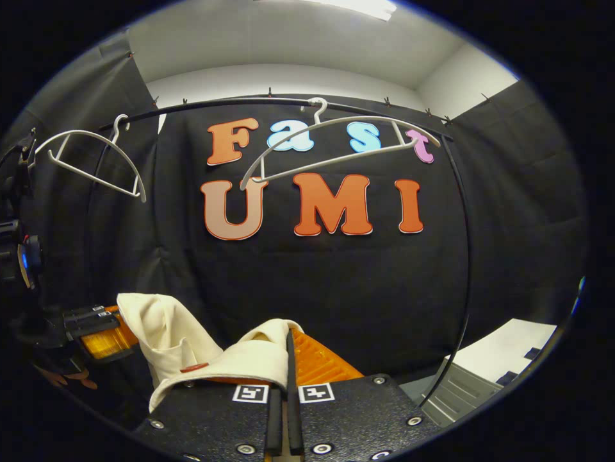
Prompt: Is the spot at pixel 198,115 farther from the camera than the black rail near 227,102?
Response: Yes.

Prompt: The spot at pixel 266,136 closer than 40 centimetres to the lens?
Response: No.

Prompt: How far off is the black rail near 227,102 from the spot at pixel 236,172? A rough figure will do.
Response: Approximately 59 centimetres.

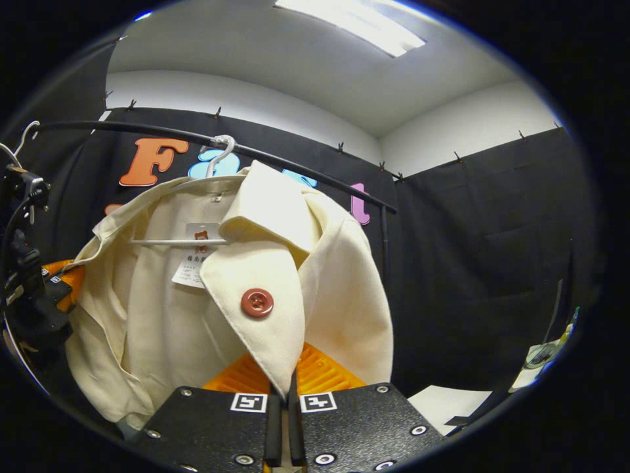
Prompt: Is the black rail near 278,161 farther from the camera than the cream jacket near 173,316?
Response: Yes.

Prompt: The spot at pixel 290,154 closer than 70 centimetres to the lens?
Response: No.

Prompt: How far off is the cream jacket near 173,316 from the black rail near 278,161? A rough figure will do.
Response: Approximately 32 centimetres.

